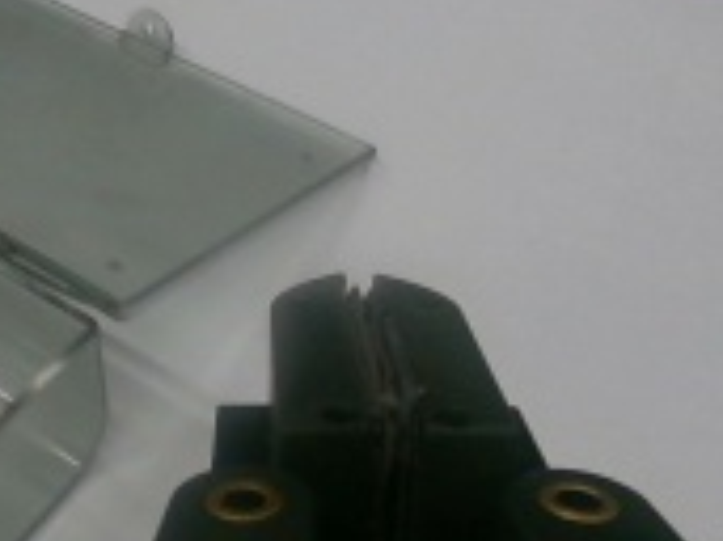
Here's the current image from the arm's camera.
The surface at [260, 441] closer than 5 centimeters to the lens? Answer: no
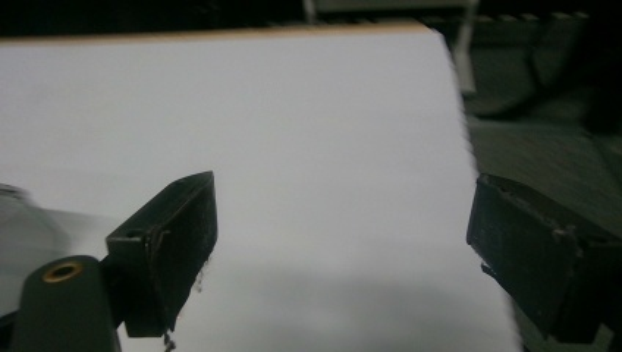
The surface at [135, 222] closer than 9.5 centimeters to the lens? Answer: yes
